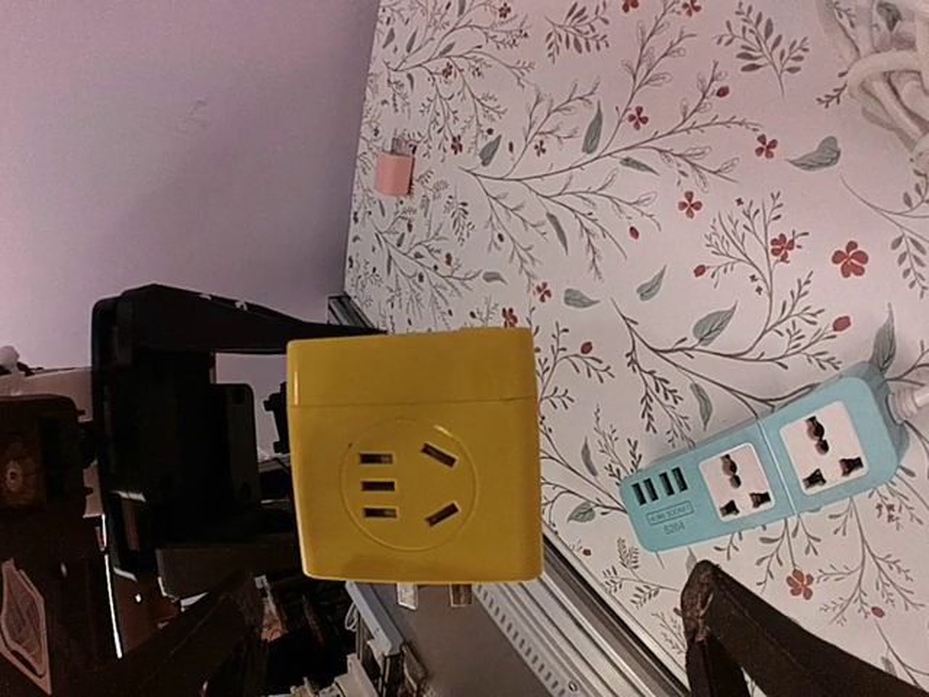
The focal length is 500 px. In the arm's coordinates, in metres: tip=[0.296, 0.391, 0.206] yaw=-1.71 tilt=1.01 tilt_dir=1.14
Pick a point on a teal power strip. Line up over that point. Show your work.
Teal power strip: pixel (831, 446)
Where the gripper would land: (535, 573)
Gap right in the image ≈ 0.021 m
Gap up in the image ≈ -0.006 m, ignoring height (the point only appears above the landing spot because of the viewpoint)
Image right, in the arm's axes = (cos(yaw), sin(yaw)) = (cos(-1.71), sin(-1.71)) = (-0.139, -0.990)
Image up, in the arm's axes = (-sin(yaw), cos(yaw)) = (0.990, -0.139)
Move = gap right · image right + gap up · image up = 0.021 · (-0.139, -0.990) + (-0.006) · (0.990, -0.139) = (-0.009, -0.020) m
Target = tip + move = (0.296, 0.391) + (-0.009, -0.020) = (0.287, 0.371) m
Distance to move = √((-0.009)² + (-0.020)²) = 0.022 m
Lined up before moving (within 0.02 m)? 0.022 ≥ 0.02, so no
